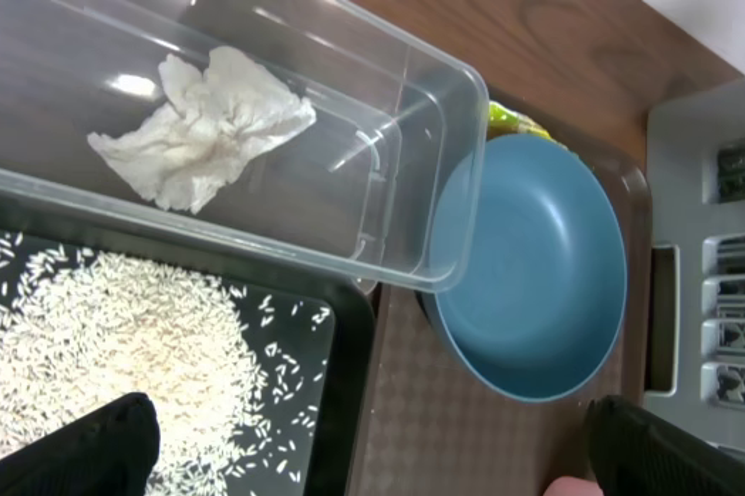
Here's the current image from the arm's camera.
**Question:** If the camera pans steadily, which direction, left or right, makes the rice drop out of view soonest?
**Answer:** right

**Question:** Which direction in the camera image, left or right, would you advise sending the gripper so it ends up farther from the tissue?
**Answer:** right

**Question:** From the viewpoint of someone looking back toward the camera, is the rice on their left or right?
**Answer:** right

